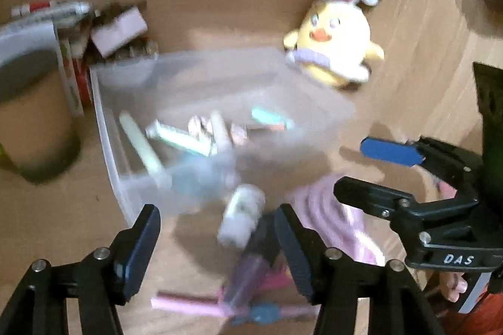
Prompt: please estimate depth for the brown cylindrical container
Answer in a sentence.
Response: The estimated depth of the brown cylindrical container from the camera is 14.3 centimetres.

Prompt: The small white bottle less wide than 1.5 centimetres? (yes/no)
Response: No.

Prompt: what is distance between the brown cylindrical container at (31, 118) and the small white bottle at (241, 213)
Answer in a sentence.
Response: Going straight from the brown cylindrical container to the small white bottle covers 19.3 centimetres.

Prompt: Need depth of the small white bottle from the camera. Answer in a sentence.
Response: By my estimate, the small white bottle is 17.7 centimetres from the camera.

